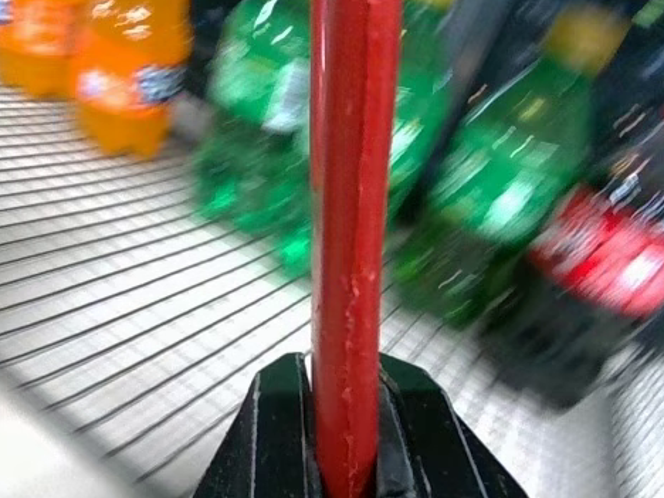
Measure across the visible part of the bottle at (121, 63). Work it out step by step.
Real size ≈ 6.3 cm
Endpoints: (74, 58), (183, 70)
Size in the image = √((183 - 74)² + (70 - 58)²) = 110 px
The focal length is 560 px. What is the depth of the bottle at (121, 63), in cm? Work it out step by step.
Depth = focal length · real size / size in the image = 560 · 6.3 / 110 = 32.1 cm
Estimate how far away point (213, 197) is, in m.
0.32
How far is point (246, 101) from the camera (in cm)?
27.8
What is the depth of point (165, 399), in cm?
19.7
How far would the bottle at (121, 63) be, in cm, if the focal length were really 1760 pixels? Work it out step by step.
Depth = focal length · real size / size in the image = 1760 · 6.3 / 110 = 100.8 cm
